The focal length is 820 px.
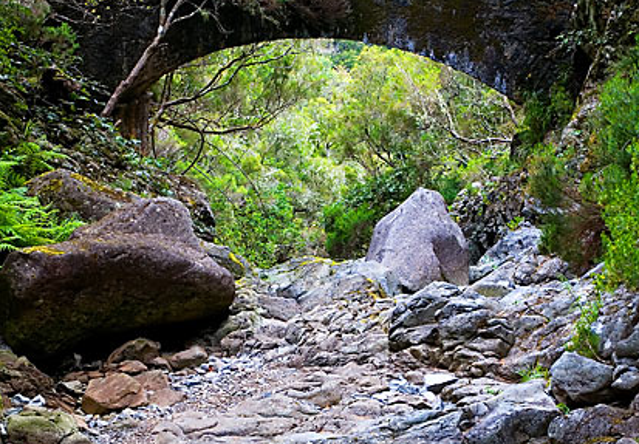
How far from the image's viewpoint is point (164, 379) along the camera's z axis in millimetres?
6948

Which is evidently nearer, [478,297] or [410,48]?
[478,297]

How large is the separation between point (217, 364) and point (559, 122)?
7.15m

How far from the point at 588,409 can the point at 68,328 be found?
14.3 ft

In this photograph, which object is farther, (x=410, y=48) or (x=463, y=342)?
(x=410, y=48)

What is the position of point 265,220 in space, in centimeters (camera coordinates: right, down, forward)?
(-122, -1, 1867)

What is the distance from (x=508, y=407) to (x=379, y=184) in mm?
12891

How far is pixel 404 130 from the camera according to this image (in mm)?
19569

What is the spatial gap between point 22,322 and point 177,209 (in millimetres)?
2361

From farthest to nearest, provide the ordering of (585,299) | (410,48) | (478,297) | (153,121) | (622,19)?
1. (153,121)
2. (410,48)
3. (622,19)
4. (478,297)
5. (585,299)

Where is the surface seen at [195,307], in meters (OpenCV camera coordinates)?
(-1.20, 0.84, 7.97)

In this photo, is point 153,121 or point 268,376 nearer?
point 268,376

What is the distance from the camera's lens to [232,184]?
1944cm

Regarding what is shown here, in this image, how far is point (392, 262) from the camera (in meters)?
10.7

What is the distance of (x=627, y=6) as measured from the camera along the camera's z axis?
11.1m

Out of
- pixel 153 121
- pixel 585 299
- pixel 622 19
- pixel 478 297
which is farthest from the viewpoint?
pixel 153 121

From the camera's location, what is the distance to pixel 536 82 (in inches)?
535

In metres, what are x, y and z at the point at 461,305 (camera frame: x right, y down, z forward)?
(1.27, 0.75, 7.31)

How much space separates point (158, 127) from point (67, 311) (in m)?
10.9

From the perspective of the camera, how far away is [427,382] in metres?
6.31

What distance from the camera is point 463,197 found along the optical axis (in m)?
13.5

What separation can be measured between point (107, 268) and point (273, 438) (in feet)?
8.17

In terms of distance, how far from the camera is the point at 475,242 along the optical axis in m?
11.9
